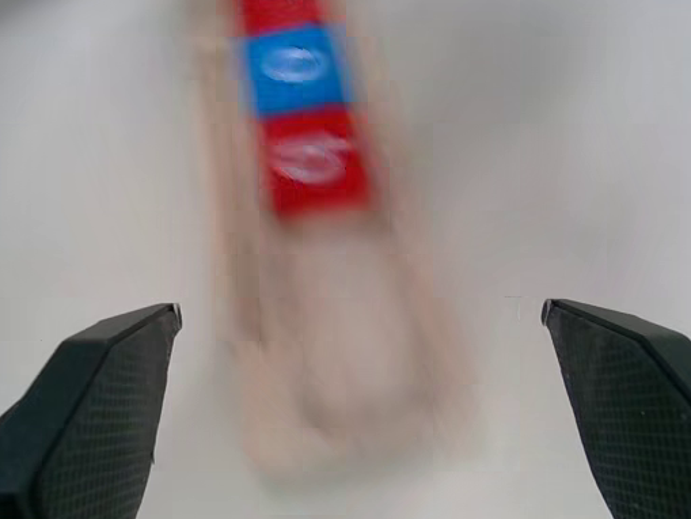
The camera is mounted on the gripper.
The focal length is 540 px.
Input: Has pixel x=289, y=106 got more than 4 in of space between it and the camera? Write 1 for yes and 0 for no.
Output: 1
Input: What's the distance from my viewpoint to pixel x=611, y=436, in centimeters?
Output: approximately 8.0 cm
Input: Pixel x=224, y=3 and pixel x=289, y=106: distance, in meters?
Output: approximately 0.059 m
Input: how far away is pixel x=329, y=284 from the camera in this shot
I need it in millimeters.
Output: approximately 156 mm
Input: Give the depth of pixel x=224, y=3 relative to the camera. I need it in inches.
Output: approximately 7.4 in
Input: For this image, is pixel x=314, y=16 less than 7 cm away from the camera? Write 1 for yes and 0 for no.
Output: 0
